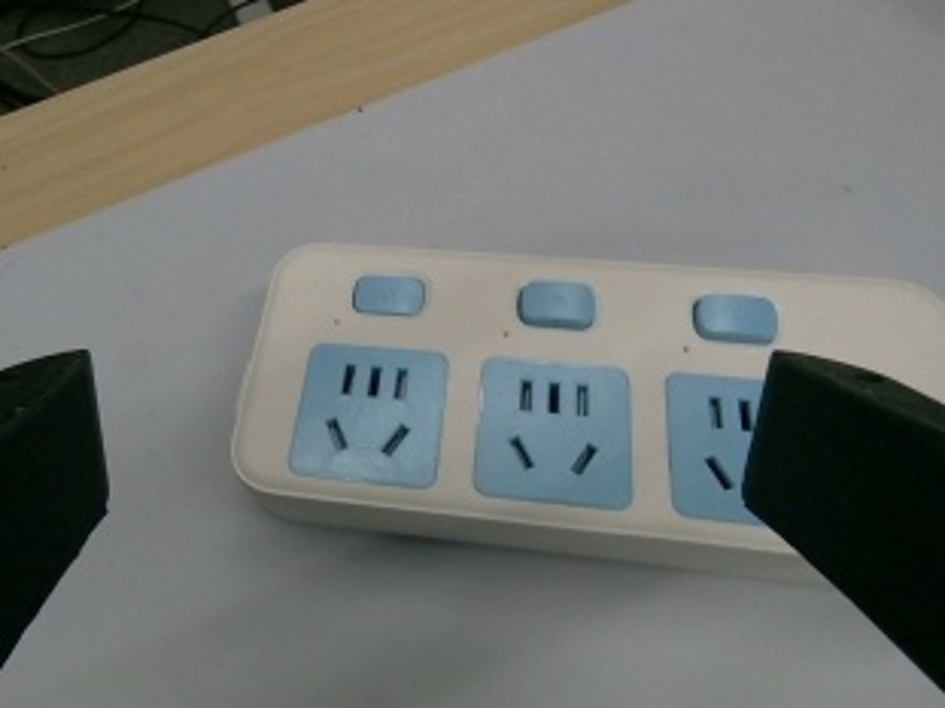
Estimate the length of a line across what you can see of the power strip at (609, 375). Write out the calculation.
True size: about 7.1 cm
Endpoints: (597, 553), (617, 265)
Size in pixels = sqrt((617 - 597)^2 + (553 - 265)^2) = 289 px
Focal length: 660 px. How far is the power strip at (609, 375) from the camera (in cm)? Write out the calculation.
Distance from the camera = focal length * true size / size in pixels = 660 * 7.1 / 289 = 16.2 cm
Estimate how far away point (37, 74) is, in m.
1.15
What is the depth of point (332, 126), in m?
0.24
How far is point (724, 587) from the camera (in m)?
0.16
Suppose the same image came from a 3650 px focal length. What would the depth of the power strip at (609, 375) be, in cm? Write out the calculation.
Distance from the camera = focal length * true size / size in pixels = 3650 * 7.1 / 289 = 89.7 cm
